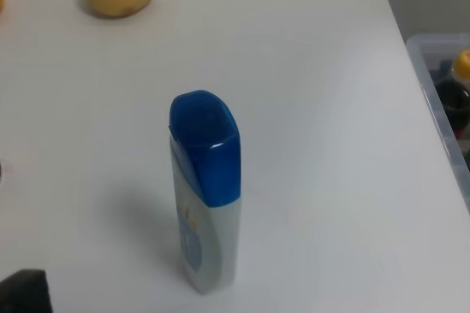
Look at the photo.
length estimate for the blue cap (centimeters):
6.4
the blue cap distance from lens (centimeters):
28.0
